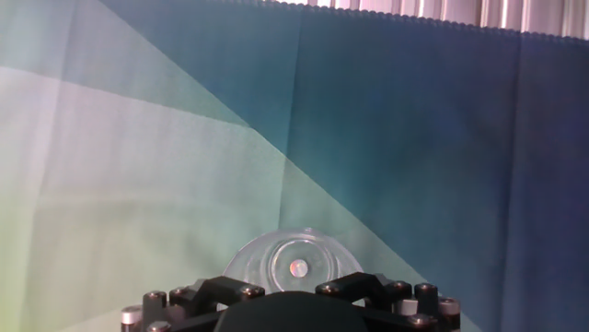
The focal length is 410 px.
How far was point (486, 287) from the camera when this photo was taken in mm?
357

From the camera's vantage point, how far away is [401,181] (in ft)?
1.196

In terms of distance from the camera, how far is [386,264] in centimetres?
35.7

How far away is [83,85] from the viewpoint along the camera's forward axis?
369 mm

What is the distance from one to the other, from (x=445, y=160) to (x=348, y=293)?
0.833 ft

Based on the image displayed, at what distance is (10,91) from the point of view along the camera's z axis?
367 mm

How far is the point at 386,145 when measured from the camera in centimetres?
36.8

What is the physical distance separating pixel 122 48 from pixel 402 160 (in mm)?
268

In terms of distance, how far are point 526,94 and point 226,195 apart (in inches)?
11.08

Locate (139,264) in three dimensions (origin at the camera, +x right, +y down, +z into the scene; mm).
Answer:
(-134, 86, 353)

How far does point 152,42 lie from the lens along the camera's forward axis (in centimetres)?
37.4

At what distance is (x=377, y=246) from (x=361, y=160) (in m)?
0.076

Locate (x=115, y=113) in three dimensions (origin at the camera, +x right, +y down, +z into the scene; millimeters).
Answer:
(-160, -42, 366)

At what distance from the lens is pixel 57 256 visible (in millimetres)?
353

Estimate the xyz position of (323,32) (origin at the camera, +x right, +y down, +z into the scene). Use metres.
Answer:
(0.024, -0.117, 0.377)

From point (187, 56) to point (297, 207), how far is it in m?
0.167

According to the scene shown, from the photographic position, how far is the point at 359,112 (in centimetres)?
37.0

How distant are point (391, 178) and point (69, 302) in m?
0.292
